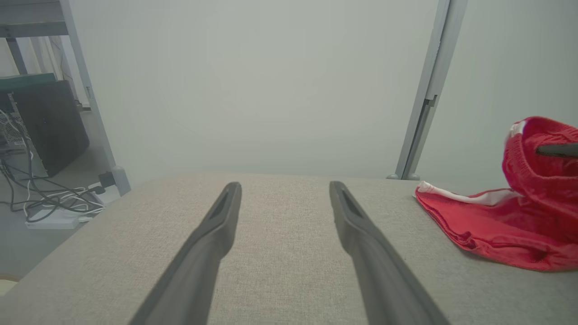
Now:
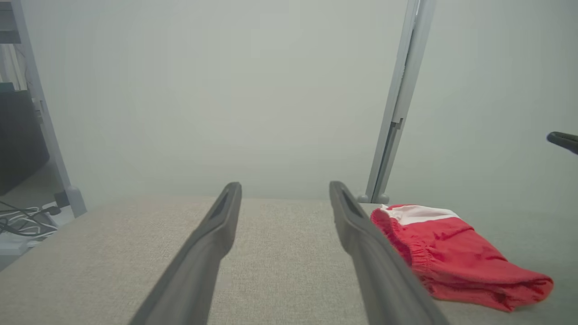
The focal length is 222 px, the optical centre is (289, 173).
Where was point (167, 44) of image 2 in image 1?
[202, 26]
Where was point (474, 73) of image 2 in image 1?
[516, 44]
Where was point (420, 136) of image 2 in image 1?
[455, 113]
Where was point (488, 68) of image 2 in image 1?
[532, 39]
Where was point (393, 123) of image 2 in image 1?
[426, 100]
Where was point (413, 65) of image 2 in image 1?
[450, 36]
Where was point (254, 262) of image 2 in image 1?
[298, 225]
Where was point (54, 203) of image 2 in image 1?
[99, 183]
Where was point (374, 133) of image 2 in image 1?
[406, 110]
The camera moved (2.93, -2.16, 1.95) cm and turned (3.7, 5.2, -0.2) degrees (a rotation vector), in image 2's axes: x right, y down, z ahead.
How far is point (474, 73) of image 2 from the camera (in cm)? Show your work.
Match in image 1: (516, 44)
Lens distortion: too large to triangulate
Estimated depth: about 61.8 cm
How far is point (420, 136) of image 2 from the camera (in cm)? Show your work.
Match in image 1: (455, 113)
Lens distortion: small
Without the rotation = (455, 113) rotated by (-3.7, -5.2, 0.2) degrees = (424, 132)
Parallax in x = 424 - 420 = 4 px, too small to triangulate
Estimated depth: about 69.4 cm
